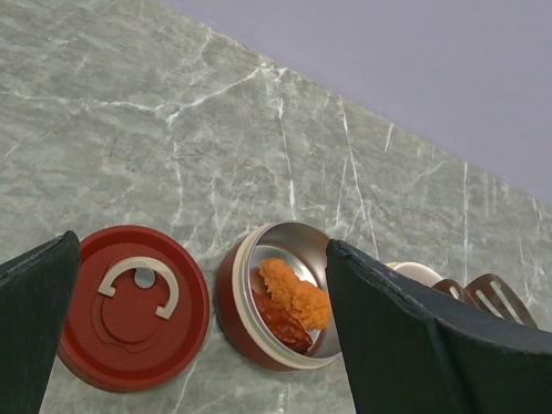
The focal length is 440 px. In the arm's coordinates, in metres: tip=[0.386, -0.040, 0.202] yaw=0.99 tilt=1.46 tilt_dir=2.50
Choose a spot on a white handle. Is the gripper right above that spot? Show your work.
White handle: pixel (129, 264)
Spot straight below the gripper: (82, 348)
Error right in the picture ≈ 0.019 m
Error up in the picture ≈ 0.058 m
Picture right, in the arm's axes = (cos(yaw), sin(yaw)) = (cos(0.99), sin(0.99)) = (0.549, 0.836)
Picture up, in the arm's axes = (-sin(yaw), cos(yaw)) = (-0.836, 0.549)
Move = error right × picture right + error up × picture up = 0.019 × (0.549, 0.836) + 0.058 × (-0.836, 0.549) = (-0.038, 0.048) m
Target = tip + move = (0.386, -0.040) + (-0.038, 0.048) = (0.348, 0.008) m
Length of the move = √((-0.038)² + 0.048²) = 0.061 m
Lined up (within 0.02 m)? 0.061 ≥ 0.02, so no
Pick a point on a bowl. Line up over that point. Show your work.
Bowl: pixel (297, 242)
Spot straight below the gripper: (82, 348)
Error right in the picture ≈ 0.159 m
Error up in the picture ≈ 0.101 m
Picture right, in the arm's axes = (cos(yaw), sin(yaw)) = (cos(0.99), sin(0.99)) = (0.549, 0.836)
Picture up, in the arm's axes = (-sin(yaw), cos(yaw)) = (-0.836, 0.549)
Move = error right × picture right + error up × picture up = 0.159 × (0.549, 0.836) + 0.101 × (-0.836, 0.549) = (0.003, 0.188) m
Target = tip + move = (0.386, -0.040) + (0.003, 0.188) = (0.389, 0.148) m
Length of the move = √(0.003² + 0.188²) = 0.188 m
Lined up to begin with (within 0.02 m)? 0.188 ≥ 0.02, so no
